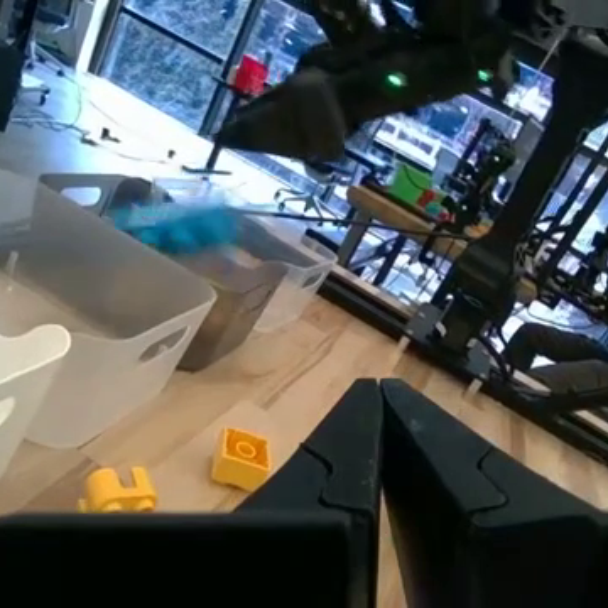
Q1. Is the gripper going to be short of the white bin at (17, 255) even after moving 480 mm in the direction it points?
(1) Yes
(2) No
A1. 2

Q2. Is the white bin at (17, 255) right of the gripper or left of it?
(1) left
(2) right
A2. 1

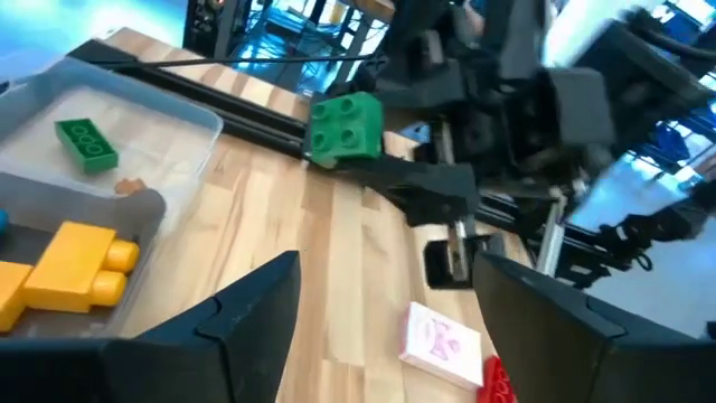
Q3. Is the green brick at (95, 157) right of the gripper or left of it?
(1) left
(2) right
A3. 1

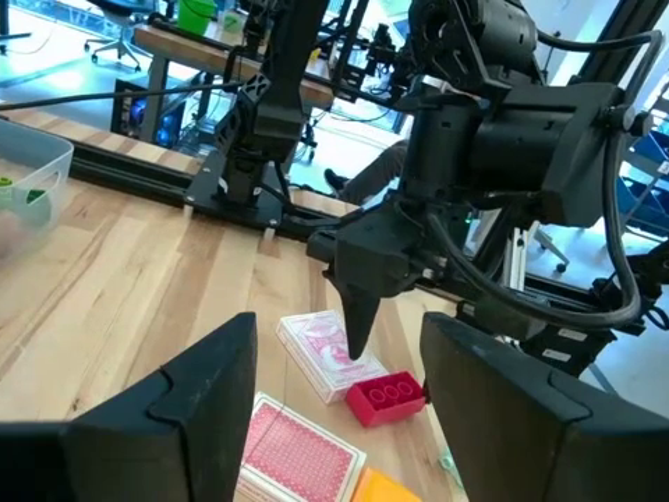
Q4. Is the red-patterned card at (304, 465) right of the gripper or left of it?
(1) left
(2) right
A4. 1

